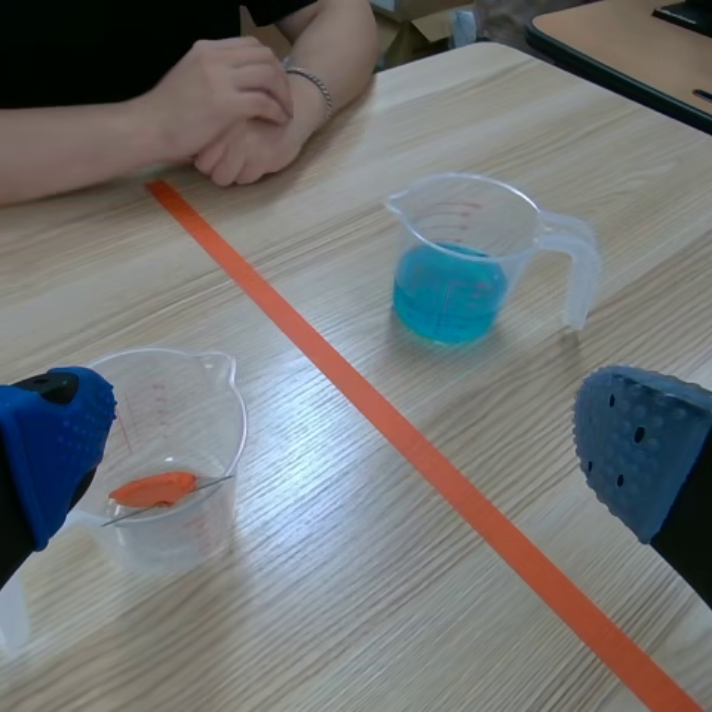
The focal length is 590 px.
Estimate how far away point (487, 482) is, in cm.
34.2
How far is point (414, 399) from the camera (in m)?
0.38
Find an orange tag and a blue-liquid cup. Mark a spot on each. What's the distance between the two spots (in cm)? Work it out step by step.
Orange tag: pixel (160, 490), depth ~ 32.7 cm
Blue-liquid cup: pixel (473, 230), depth ~ 41.9 cm
Difference in the image plane ~ 26.3 cm
Depth difference = 41.9 - 32.7 = 9.2 cm
Straight-line distance = sqrt(difference in the image plane**2 + depth difference**2) = sqrt(26.3**2 + 9.2**2) = 27.9 cm
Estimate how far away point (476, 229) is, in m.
0.42
